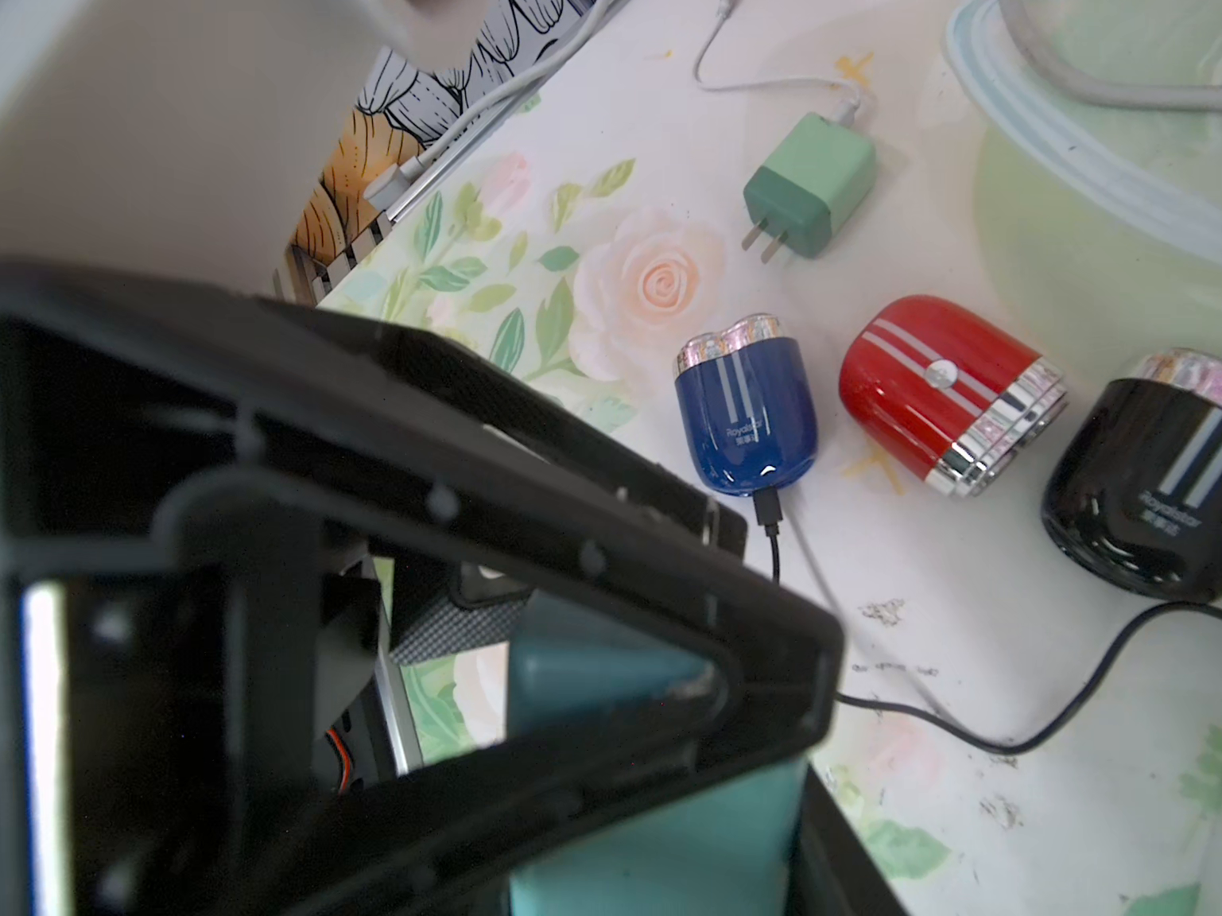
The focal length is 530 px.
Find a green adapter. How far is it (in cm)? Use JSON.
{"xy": [806, 185], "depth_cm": 23.5}
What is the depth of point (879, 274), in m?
0.239
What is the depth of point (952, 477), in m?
0.191
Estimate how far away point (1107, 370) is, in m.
0.199
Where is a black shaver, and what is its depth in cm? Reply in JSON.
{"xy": [1187, 490], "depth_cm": 15.8}
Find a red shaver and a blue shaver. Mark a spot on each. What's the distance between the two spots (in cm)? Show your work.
Red shaver: pixel (938, 391), depth ~ 19.1 cm
Blue shaver: pixel (744, 424), depth ~ 21.7 cm
Offset across the image ~ 6.6 cm
Depth offset = 21.7 - 19.1 = 2.6 cm
Distance = sqrt(offset across the image**2 + depth offset**2) = sqrt(6.6**2 + 2.6**2) = 7.1 cm
